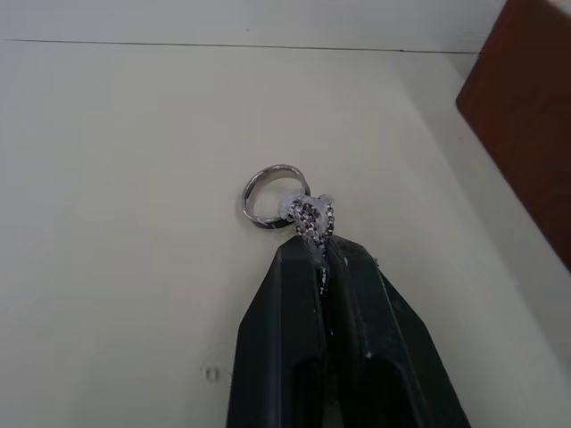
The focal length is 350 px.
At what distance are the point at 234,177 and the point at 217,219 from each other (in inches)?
0.73

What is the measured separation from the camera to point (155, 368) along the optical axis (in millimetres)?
81

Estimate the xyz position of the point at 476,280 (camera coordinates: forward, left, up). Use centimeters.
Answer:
(10.3, -5.6, -2.0)

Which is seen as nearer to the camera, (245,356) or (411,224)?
(245,356)

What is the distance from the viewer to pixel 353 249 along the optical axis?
83mm

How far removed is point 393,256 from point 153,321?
0.227 feet

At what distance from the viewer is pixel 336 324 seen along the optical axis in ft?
0.238

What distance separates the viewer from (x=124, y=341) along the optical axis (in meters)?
0.085

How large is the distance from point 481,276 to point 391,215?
1.26 inches

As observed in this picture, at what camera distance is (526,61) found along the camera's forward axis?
0.124m

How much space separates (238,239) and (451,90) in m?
0.137

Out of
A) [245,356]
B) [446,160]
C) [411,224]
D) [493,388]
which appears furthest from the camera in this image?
[446,160]

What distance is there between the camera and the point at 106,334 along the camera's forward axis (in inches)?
3.37

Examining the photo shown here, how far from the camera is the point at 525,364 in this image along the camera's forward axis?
88 mm

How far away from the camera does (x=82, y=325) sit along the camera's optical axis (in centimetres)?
8.7

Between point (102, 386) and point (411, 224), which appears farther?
point (411, 224)

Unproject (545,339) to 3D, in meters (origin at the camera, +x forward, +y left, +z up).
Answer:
(0.093, -0.069, -0.034)

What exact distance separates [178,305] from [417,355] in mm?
60

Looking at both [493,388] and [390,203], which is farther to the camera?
[390,203]

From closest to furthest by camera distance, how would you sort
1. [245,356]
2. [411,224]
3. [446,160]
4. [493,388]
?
[245,356], [493,388], [411,224], [446,160]

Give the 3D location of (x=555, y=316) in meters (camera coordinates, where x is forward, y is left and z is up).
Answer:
(0.097, -0.075, -0.029)

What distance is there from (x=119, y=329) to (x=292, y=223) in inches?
2.11

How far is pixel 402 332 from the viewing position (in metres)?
0.063
